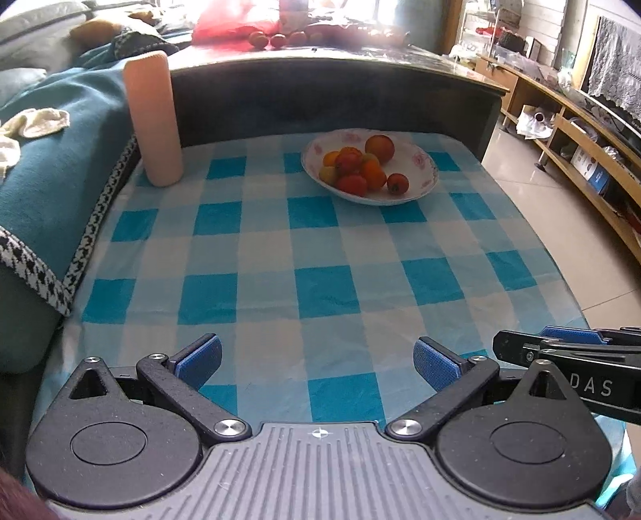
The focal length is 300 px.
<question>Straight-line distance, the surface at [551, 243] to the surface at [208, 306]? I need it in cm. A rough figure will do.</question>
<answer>104 centimetres</answer>
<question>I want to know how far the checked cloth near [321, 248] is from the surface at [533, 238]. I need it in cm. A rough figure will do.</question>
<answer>30 centimetres</answer>
